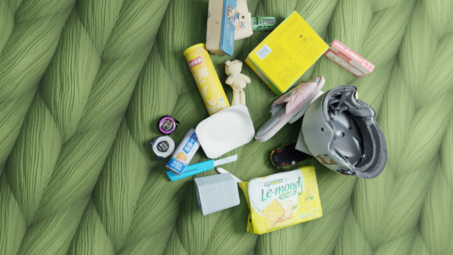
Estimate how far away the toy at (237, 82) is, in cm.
97.8
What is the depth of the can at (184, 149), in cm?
93.8
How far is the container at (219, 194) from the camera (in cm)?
93.1
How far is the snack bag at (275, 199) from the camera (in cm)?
95.8
